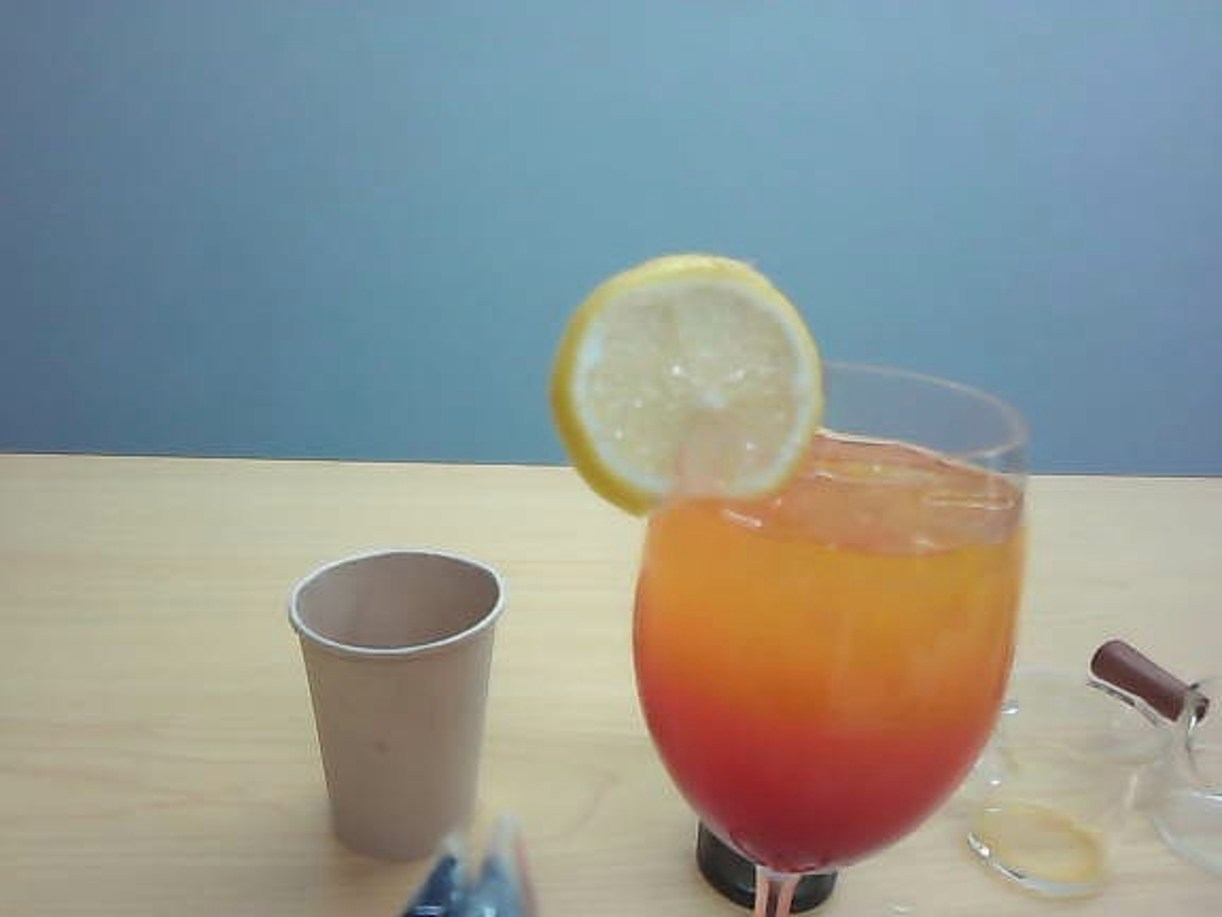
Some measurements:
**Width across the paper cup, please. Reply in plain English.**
It measures about 62 millimetres.

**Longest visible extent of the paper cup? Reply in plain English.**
Looks like 111 millimetres.

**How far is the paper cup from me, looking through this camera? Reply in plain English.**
Around 313 millimetres.

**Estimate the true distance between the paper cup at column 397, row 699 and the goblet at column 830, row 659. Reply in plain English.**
It comes to 178 millimetres.

